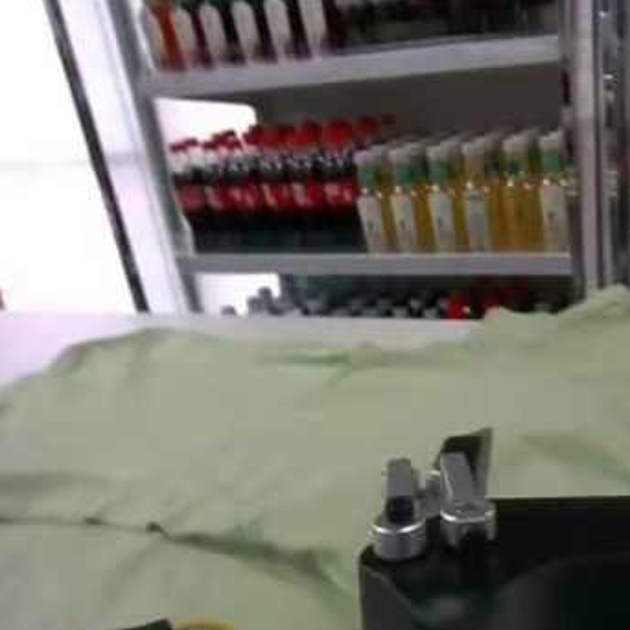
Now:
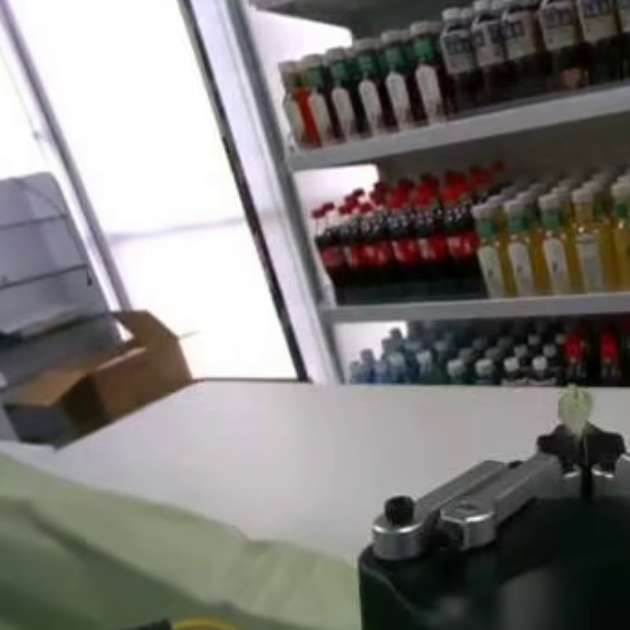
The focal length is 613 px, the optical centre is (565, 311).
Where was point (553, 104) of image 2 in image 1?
[448, 49]
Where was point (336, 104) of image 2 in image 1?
[204, 24]
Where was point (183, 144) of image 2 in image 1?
[14, 63]
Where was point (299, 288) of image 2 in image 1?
[154, 233]
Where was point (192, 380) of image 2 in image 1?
hidden
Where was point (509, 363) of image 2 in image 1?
hidden
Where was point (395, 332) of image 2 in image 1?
[264, 291]
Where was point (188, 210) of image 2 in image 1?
[20, 143]
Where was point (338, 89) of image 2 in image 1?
[207, 7]
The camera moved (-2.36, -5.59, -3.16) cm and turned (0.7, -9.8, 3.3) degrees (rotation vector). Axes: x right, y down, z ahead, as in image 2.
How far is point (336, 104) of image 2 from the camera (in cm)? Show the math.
Same point in image 1: (204, 24)
Lens distortion: small
Corrected for the turn = (204, 24) rotated by (-0.7, 9.8, -3.3) degrees = (321, 72)
Disparity in y = 72 - 104 = -32 px
Pixels from centre = 72 - 311 = -239 px
Depth = (focal length * move down - pixels from centre * move ahead) / disparity = (613 * (-5.59) - (-239) * (-3.16)) / (-32) = (-3426.67 - 755.24) / (-32) = -4181.91 / (-32) = 130.7 cm
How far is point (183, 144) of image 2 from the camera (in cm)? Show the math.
Same point in image 1: (14, 63)
Lens distortion: small
Corrected for the turn = (14, 63) rotated by (-0.7, 9.8, -3.3) degrees = (171, 127)
Disparity in y = 127 - 144 = -17 px
Pixels from centre = 127 - 311 = -184 px
Depth = (focal length * move down - pixels from centre * move ahead) / disparity = (613 * (-5.59) - (-184) * (-3.16)) / (-17) = (-3426.67 - 581.44) / (-17) = -4008.11 / (-17) = 235.8 cm
